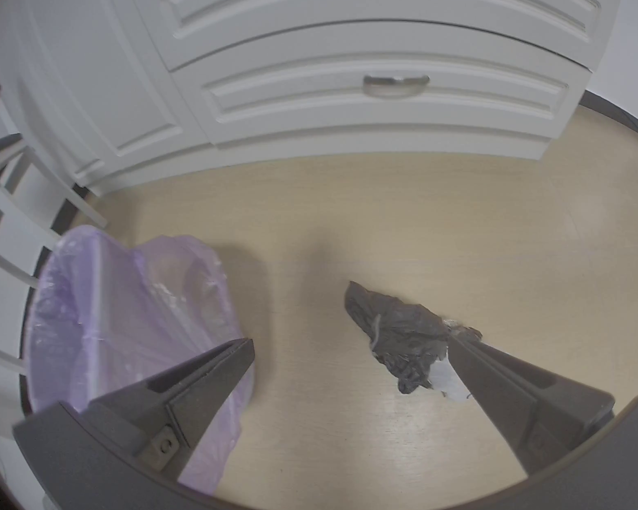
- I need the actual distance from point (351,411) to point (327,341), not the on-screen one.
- 10.0 cm.
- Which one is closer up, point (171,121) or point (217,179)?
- Point (171,121).
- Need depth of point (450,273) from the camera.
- 28.5 cm.
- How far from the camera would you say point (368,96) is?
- 29.7 cm.
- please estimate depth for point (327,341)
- 29.0 cm.
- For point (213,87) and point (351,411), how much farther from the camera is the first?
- 5.5 cm.
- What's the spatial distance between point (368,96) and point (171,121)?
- 42.4 cm.
